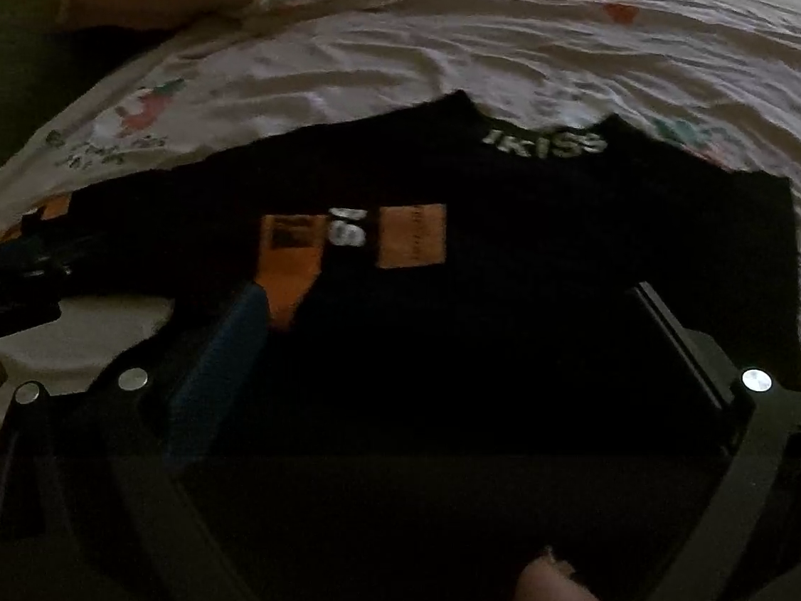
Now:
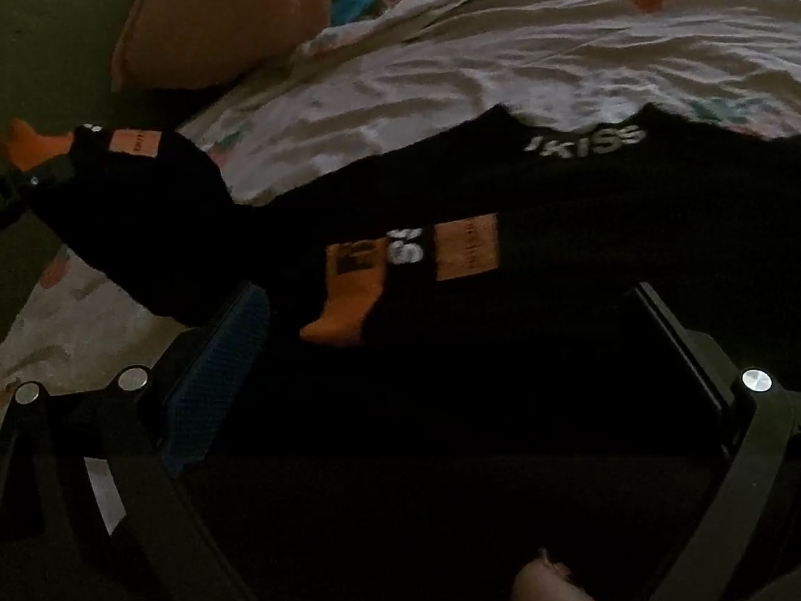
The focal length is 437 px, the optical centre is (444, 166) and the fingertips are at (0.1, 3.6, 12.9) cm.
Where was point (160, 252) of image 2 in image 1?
[83, 207]
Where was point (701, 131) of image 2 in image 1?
[664, 151]
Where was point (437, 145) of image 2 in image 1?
[390, 123]
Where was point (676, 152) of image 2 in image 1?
[637, 168]
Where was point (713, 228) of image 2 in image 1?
[668, 252]
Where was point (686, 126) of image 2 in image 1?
[649, 143]
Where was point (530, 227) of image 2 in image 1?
[479, 224]
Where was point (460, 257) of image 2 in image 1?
[405, 246]
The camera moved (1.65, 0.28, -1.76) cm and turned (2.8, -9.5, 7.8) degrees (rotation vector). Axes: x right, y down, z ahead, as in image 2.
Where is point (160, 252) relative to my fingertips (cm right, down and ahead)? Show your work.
In image 1: (83, 207)
Lens distortion: too large to triangulate
Estimated depth ≈ 22.7 cm
Right of the camera ≈ -17.7 cm
Down from the camera ≈ 5.4 cm
From the fingertips = (right, down, depth) - fingertips = (-17.7, 5.4, 22.7) - (0.1, 3.6, 12.9) = (-17.8, 1.8, 9.8) cm
Between the fingers? no
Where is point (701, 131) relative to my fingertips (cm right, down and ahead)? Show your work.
In image 1: (664, 151)
Lens distortion: too large to triangulate
Estimated depth ≈ 28.4 cm
Right of the camera ≈ 19.1 cm
Down from the camera ≈ -2.5 cm
From the fingertips = (right, down, depth) - fingertips = (19.1, -2.5, 28.4) - (0.1, 3.6, 12.9) = (19.0, -6.1, 15.5) cm
Between the fingers? no
